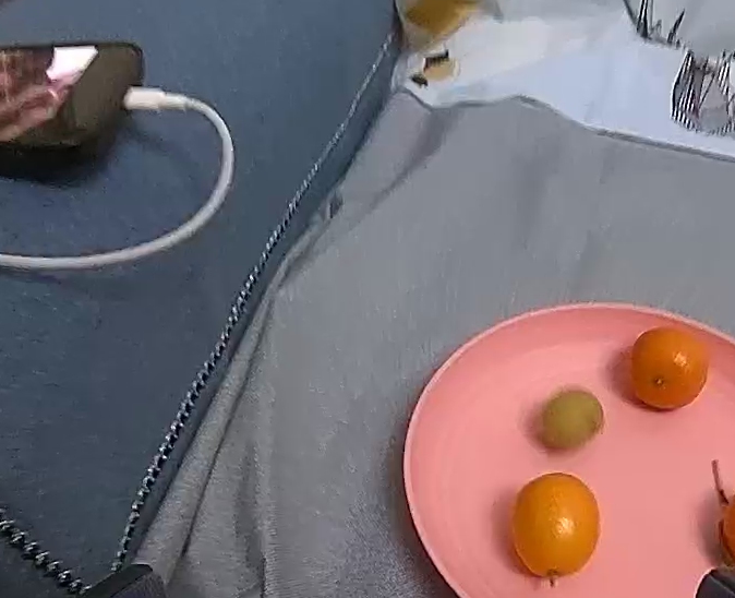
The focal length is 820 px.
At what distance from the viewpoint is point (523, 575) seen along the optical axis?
11.93 inches

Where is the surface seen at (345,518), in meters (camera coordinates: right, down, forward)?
(-0.010, 0.089, 0.323)

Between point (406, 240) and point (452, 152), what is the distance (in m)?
0.095

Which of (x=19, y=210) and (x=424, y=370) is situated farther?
(x=424, y=370)

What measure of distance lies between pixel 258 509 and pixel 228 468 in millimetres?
27

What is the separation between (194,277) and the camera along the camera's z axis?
13.15 inches

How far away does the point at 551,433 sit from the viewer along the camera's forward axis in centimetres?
34.8

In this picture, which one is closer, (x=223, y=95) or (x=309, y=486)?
(x=309, y=486)

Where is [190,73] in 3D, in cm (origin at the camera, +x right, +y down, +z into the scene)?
(-8.0, -10.2, 35.0)

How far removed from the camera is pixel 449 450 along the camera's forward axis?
34.2 centimetres

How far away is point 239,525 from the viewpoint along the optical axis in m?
0.314

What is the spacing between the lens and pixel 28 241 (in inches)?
10.09

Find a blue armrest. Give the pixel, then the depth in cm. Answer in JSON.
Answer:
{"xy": [40, 358], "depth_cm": 24.5}

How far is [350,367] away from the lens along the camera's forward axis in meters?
0.383

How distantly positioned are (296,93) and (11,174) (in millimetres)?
187

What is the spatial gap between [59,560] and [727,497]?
272 mm

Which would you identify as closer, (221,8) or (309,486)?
(309,486)

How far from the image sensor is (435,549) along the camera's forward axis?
29.5cm
